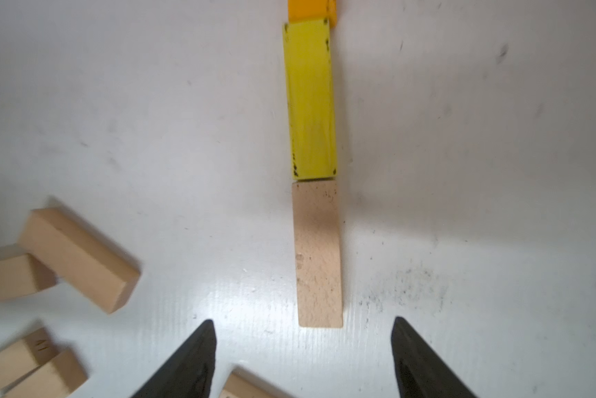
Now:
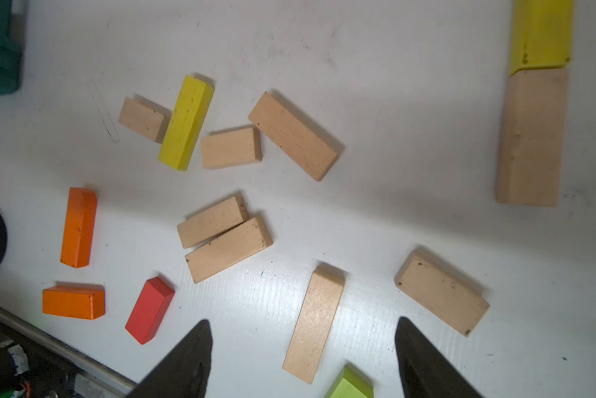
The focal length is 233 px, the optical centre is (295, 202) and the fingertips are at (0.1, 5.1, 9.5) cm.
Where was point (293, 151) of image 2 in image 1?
[77, 280]
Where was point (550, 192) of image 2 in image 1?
[336, 314]
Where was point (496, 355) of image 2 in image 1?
out of view
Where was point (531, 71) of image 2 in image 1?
[303, 183]
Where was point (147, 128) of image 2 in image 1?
out of view
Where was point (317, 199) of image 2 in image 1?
[123, 329]
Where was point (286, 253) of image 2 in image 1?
[106, 387]
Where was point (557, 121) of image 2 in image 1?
[334, 239]
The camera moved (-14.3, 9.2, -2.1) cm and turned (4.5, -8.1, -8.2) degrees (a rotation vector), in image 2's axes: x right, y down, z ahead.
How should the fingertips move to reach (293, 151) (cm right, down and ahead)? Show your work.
In image 1: (77, 280)
Lens distortion: small
Without the rotation = (77, 280) rotated by (-4.5, 8.1, 8.2) degrees = (119, 264)
Parallax in x = 119 - 293 = -174 px
Pixels from centre = 119 - 295 = -176 px
Depth = (focal length · move right - pixels from centre · move ahead) / parallax = (233 · (-14.3) - (-176) · (-2.1)) / (-174) = (-3331.9 - 369.6) / (-174) = -3701.5 / (-174) = 21.3 cm
Right of the camera ≈ -0.2 cm
Down from the camera ≈ -4.4 cm
Offset = (right, down, depth) - fingertips = (-0.2, -4.4, 21.3) - (0.1, 5.1, 9.5) = (-0.3, -9.5, 11.8) cm
If I closed now, would that point be between the fingertips? no
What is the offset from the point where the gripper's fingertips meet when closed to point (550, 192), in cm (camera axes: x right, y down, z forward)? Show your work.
In image 1: (336, 314)
Lens distortion: small
Without the rotation = (336, 314) rotated by (-4.5, 8.1, 8.2) degrees = (354, 349)
Parallax in x = 354 - 550 = -196 px
Pixels from centre = 354 - 295 = 59 px
Depth = (focal length · move right - pixels from centre · move ahead) / parallax = (233 · (-14.3) - 59 · (-2.1)) / (-196) = (-3331.9 - (-123.9)) / (-196) = -3208 / (-196) = 16.4 cm
Right of the camera ≈ 18.1 cm
Down from the camera ≈ -0.6 cm
Offset = (right, down, depth) - fingertips = (18.1, -0.6, 16.4) - (0.1, 5.1, 9.5) = (18.0, -5.7, 6.9) cm
If I closed now, would that point be between the fingertips? no
